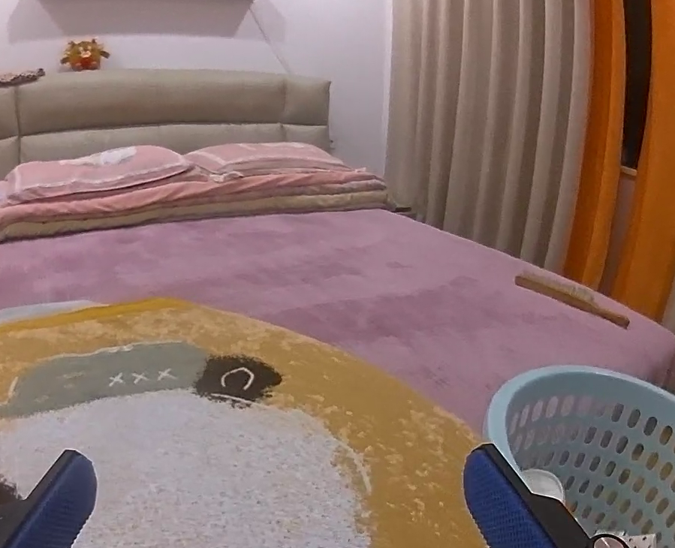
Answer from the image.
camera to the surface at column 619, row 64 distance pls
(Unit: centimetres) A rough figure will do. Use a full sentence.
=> In camera coordinates, the surface at column 619, row 64 has a depth of 150 cm.
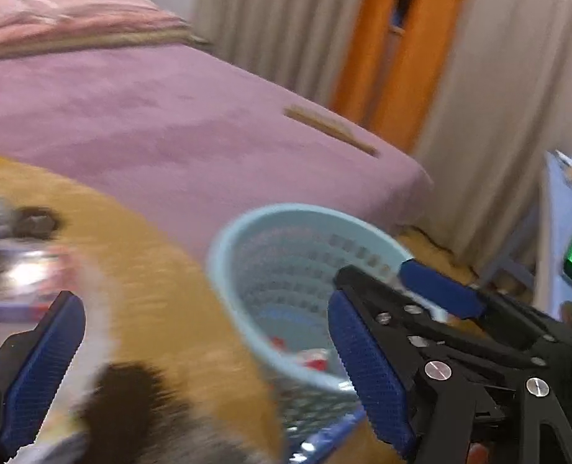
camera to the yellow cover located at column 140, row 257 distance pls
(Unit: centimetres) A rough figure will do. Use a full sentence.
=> In camera coordinates, the yellow cover located at column 140, row 257 has a depth of 30 cm.
